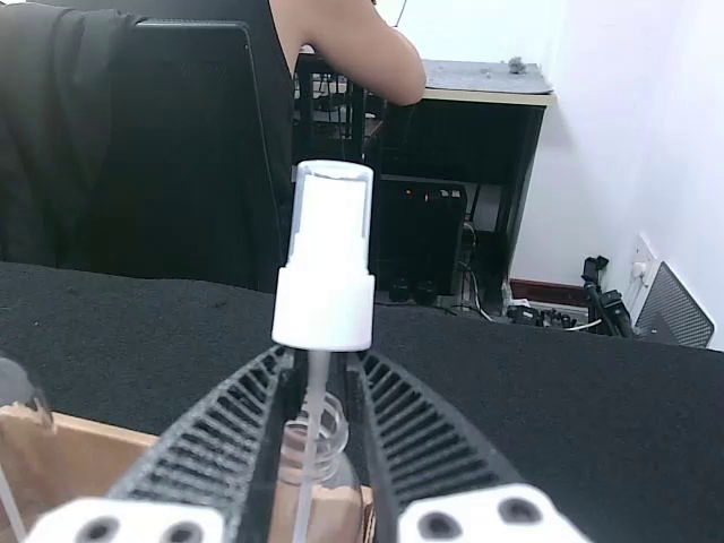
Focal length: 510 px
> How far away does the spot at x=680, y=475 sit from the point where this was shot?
About 0.226 m.
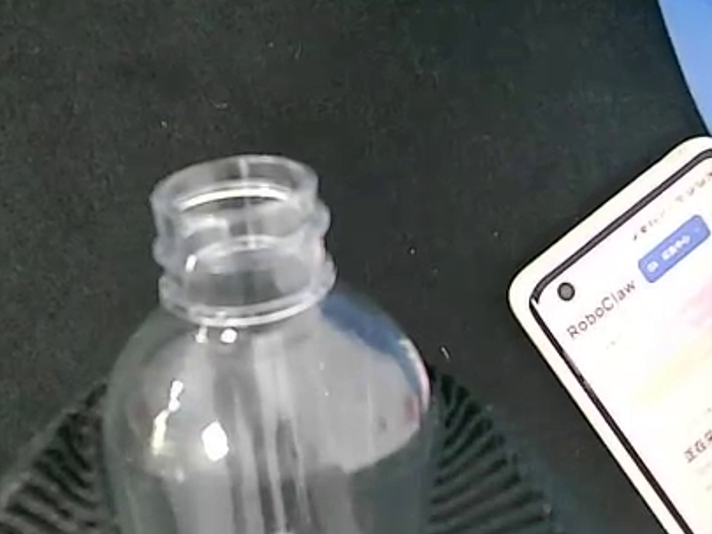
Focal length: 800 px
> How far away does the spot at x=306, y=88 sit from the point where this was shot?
About 0.197 m.
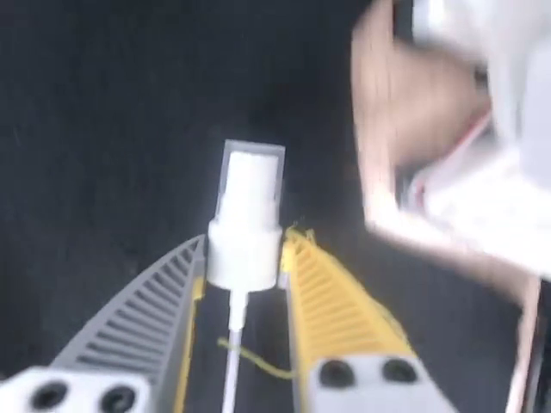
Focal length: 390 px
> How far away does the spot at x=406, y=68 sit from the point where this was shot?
About 0.143 m.
